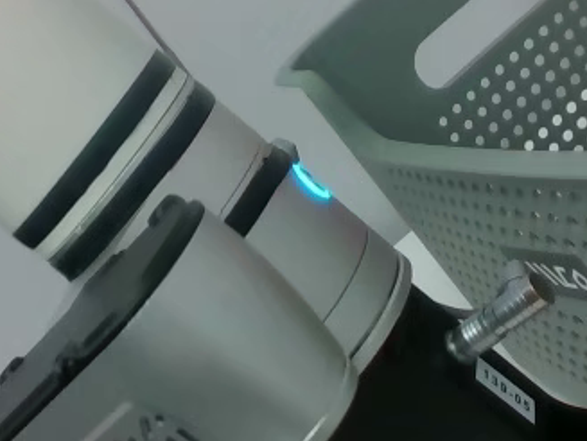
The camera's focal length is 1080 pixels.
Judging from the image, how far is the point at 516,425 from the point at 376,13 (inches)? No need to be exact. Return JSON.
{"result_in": 12}
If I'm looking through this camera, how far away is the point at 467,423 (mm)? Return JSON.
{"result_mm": 257}
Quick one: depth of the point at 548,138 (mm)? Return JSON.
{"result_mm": 575}
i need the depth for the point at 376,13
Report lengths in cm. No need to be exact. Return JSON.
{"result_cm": 53}
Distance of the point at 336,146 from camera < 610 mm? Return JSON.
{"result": false}
